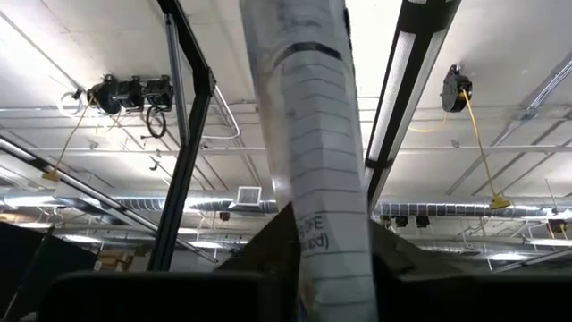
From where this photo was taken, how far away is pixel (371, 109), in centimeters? 259.5 centimeters
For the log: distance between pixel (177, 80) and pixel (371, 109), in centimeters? 216.3 centimeters
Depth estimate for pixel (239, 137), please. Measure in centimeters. 324.0 centimeters
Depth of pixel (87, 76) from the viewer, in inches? 105.2 inches
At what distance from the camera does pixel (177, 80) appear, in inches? 28.0 inches
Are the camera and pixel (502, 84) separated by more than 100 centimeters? Yes
